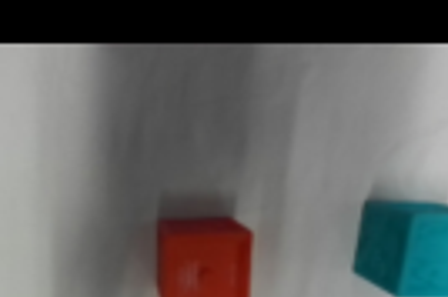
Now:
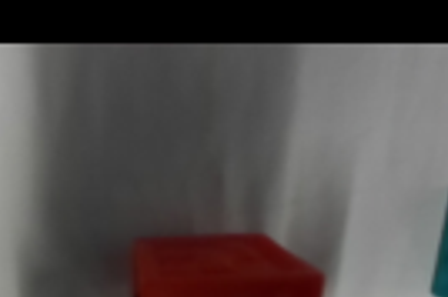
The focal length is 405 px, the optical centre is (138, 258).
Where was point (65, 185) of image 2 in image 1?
[122, 192]
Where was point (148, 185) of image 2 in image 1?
[172, 194]
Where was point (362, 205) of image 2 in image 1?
[306, 212]
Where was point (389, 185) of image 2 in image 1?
[323, 200]
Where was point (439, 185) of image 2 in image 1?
[355, 201]
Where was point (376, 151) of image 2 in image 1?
[314, 179]
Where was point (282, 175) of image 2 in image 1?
[255, 191]
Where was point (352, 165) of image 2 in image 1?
[299, 187]
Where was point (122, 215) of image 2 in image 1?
[155, 211]
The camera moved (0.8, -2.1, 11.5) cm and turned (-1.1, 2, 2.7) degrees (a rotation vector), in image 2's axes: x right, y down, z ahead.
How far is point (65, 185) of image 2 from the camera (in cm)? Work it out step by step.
Same point in image 1: (122, 192)
Lens distortion: small
With the camera's turn undone = (122, 192) rotated by (1.1, -2, -2.7) degrees = (104, 185)
Shift in x = 104 - 65 = 39 px
Pixels from centre = 104 - 138 = -34 px
Depth = (focal length * move right - pixels from centre * move ahead) / shift = (405 * 0.8 - (-34) * 11.5) / 39 = (324 - (-391)) / 39 = 715 / 39 = 18.3 cm
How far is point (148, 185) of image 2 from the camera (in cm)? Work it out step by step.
Same point in image 1: (172, 194)
Lens distortion: small
With the camera's turn undone = (172, 194) rotated by (1.1, -2, -2.7) degrees = (155, 185)
Shift in x = 155 - 148 = 7 px, too small to triangulate
Depth by eye ≈ 17.6 cm
